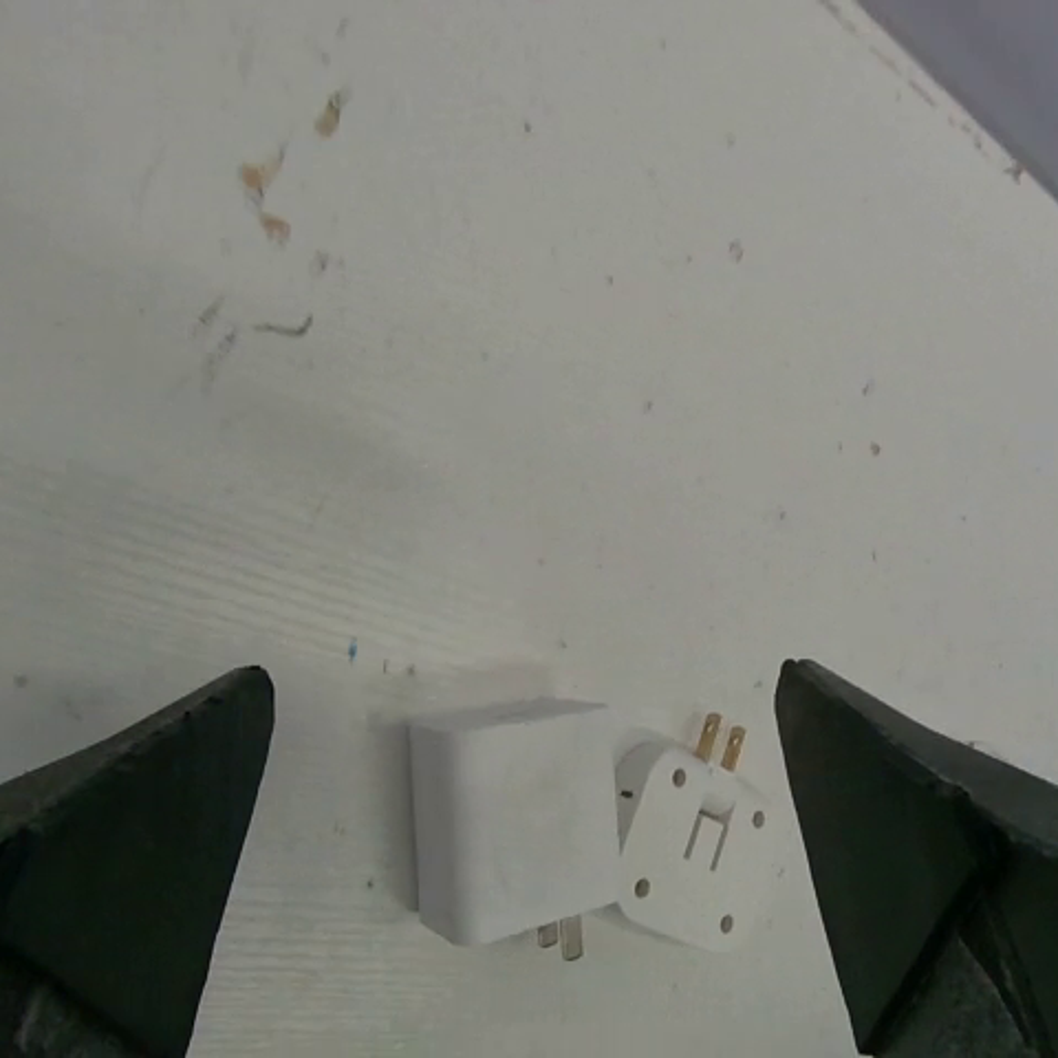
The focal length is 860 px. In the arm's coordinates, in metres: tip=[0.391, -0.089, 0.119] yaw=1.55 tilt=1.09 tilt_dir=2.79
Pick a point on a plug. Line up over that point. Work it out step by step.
Plug: at (512, 781)
Where the gripper would land: (338, 673)
Gap right in the picture ≈ 0.040 m
Gap up in the picture ≈ -0.028 m
Picture right, in the arm's axes = (cos(yaw), sin(yaw)) = (cos(1.55), sin(1.55)) = (0.021, 1.000)
Picture up, in the arm's axes = (-sin(yaw), cos(yaw)) = (-1.000, 0.021)
Move = gap right * picture right + gap up * picture up = 0.040 * (0.021, 1.000) + (-0.028) * (-1.000, 0.021) = (0.029, 0.039) m
Goal = tip + move = (0.391, -0.089) + (0.029, 0.039) = (0.420, -0.050) m
Length of the move = sqrt(0.029^2 + 0.039^2) = 0.049 m
Lined up before the move (within 0.02 m)? 0.049 >= 0.02, so no
